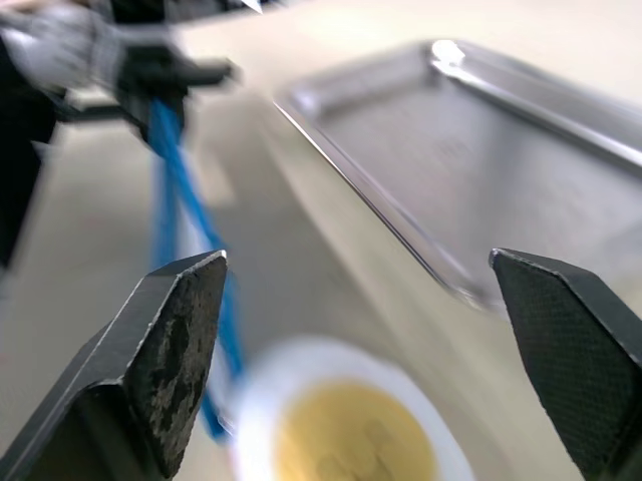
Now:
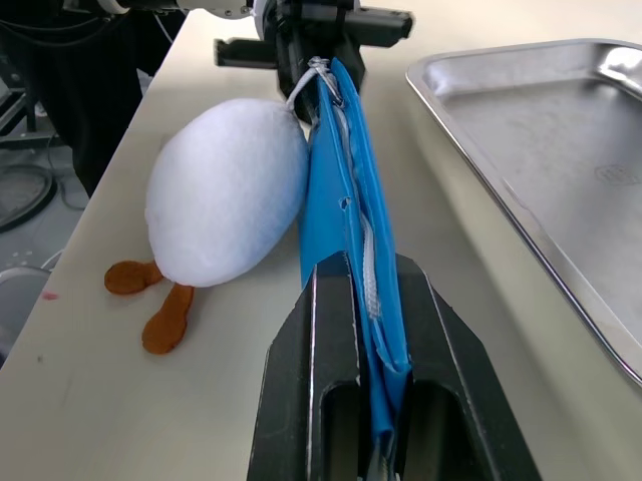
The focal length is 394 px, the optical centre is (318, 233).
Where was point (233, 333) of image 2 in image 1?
hidden
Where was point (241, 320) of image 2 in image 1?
hidden
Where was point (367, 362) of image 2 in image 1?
on the gripper
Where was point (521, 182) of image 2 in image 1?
[379, 171]
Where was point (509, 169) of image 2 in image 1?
[369, 163]
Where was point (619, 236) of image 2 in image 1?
[455, 196]
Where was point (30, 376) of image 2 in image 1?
out of view
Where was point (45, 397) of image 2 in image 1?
out of view
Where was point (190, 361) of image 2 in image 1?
hidden
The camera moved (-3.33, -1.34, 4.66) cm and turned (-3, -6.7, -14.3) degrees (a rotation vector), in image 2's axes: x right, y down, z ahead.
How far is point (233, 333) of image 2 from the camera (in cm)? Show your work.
Same point in image 1: hidden, so can't triangulate
Estimated depth: about 17.4 cm
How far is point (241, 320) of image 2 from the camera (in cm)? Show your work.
Same point in image 1: hidden, so can't triangulate
Estimated depth: about 17.8 cm
